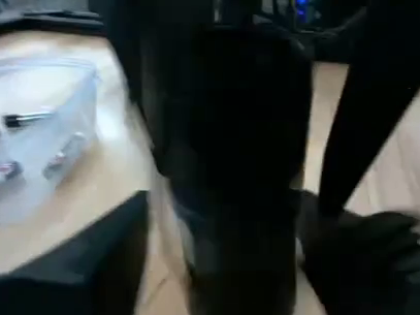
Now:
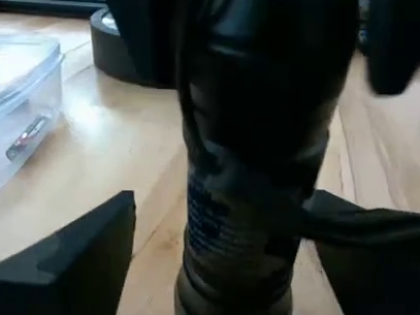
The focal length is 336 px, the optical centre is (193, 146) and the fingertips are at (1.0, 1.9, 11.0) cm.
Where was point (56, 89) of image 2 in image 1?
[90, 109]
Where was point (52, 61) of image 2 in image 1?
[88, 83]
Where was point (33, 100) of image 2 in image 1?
[69, 121]
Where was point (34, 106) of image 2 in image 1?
[69, 126]
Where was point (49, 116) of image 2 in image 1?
[83, 135]
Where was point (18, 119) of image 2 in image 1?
[54, 138]
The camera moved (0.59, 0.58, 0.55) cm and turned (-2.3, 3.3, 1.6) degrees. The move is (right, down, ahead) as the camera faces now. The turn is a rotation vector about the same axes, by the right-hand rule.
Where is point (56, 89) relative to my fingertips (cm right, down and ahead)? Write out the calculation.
Same point in image 1: (90, 109)
Lens distortion: small
Without the rotation = (90, 109) rotated by (2.3, -3.3, -1.6) degrees = (67, 98)
Disparity in x = 67 - 56 = 11 px
Pixels from centre = 67 - 193 = -126 px
Depth = (focal length · move right - pixels from centre · move ahead) / disparity = (336 · 0.59 - (-126) · 0.55) / 11 = (198.24 - (-69.3)) / 11 = 267.54 / 11 = 24.3 cm
Right of the camera = (x - centre x) · depth / focal length = (56 - 193) · 24.3 / 336 = -9.9 cm
Down from the camera = (y - centre y) · depth / focal length = (89 - 146) · 24.3 / 336 = -4.1 cm
Offset = (right, down, depth) - fingertips = (-9.9, -4.1, 24.3) - (1.0, 1.9, 11.0) = (-10.9, -6.0, 13.3) cm
Between the fingers? no
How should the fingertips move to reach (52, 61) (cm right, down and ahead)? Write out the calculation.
Same point in image 1: (88, 83)
Lens distortion: small, but there's too little parallax to triangulate reliably
Depth by eye ≈ 21.9 cm
Right of the camera = (x - centre x) · depth / focal length = (52 - 193) · 21.9 / 336 = -9.2 cm
Down from the camera = (y - centre y) · depth / focal length = (61 - 146) · 21.9 / 336 = -5.5 cm
Offset = (right, down, depth) - fingertips = (-9.2, -5.5, 21.9) - (1.0, 1.9, 11.0) = (-10.2, -7.4, 10.9) cm
Between the fingers? no
